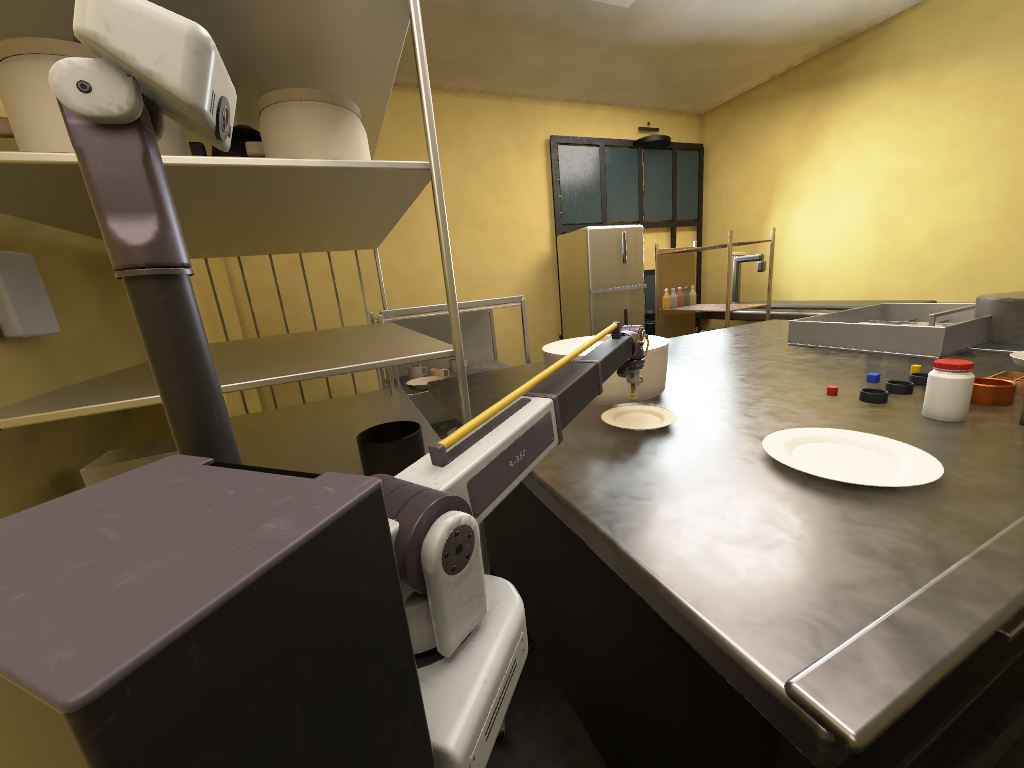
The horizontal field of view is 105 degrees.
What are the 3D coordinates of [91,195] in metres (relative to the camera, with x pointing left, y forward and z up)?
(0.379, 0.357, 0.170)

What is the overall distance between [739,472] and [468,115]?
371.9 cm

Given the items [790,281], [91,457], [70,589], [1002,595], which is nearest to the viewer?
[70,589]

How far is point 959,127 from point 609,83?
2.50 meters

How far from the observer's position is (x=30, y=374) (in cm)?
96.2

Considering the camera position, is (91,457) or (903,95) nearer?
(91,457)

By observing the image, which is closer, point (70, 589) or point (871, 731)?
point (70, 589)

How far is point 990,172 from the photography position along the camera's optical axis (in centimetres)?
261.3

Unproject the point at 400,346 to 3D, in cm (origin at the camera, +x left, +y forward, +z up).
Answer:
(30.2, 107.2, 10.1)

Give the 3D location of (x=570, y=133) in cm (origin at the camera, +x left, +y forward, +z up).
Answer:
(-56.8, 384.9, 243.3)

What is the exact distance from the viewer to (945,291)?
2.91 meters

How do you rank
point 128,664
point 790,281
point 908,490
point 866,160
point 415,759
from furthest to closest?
1. point 790,281
2. point 866,160
3. point 908,490
4. point 415,759
5. point 128,664

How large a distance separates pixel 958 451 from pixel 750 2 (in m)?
3.21

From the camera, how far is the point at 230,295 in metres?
2.96

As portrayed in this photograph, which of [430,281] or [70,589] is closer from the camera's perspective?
[70,589]

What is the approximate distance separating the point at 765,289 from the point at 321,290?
4.29 metres

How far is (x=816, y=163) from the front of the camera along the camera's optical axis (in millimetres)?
3499

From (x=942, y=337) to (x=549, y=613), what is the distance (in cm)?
181.2

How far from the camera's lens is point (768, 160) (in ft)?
12.66

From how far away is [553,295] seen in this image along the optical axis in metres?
4.10

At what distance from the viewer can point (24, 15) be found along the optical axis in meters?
0.72

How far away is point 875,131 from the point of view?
10.171ft

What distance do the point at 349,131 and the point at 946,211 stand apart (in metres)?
4.00
